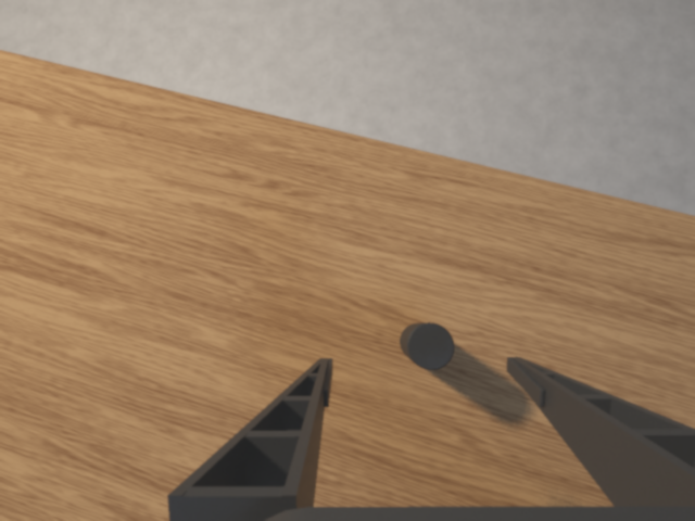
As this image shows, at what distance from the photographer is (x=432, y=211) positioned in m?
0.324

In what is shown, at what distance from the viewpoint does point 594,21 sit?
1.371 m

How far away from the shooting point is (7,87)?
14.40 inches

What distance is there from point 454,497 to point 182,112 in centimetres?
38.5

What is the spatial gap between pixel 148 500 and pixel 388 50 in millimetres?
1468

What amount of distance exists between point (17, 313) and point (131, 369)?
112mm

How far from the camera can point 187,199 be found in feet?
1.108

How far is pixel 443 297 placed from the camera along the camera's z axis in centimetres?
31.2

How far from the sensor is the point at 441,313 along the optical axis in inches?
12.21

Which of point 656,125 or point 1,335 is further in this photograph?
point 656,125

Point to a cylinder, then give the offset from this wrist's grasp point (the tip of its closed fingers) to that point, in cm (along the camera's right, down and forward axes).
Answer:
(427, 345), offset (1.8, 0.8, 7.4)

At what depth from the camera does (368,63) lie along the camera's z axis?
139.4 centimetres

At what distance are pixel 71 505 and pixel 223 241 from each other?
0.762 feet

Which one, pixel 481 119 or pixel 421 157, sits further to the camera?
pixel 481 119

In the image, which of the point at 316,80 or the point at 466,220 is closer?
the point at 466,220

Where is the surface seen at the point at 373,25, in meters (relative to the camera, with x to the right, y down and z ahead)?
(0.092, -0.845, 1.417)

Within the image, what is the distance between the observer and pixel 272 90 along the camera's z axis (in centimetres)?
139.8

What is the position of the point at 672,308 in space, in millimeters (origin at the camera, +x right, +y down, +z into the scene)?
(248, 37, 301)
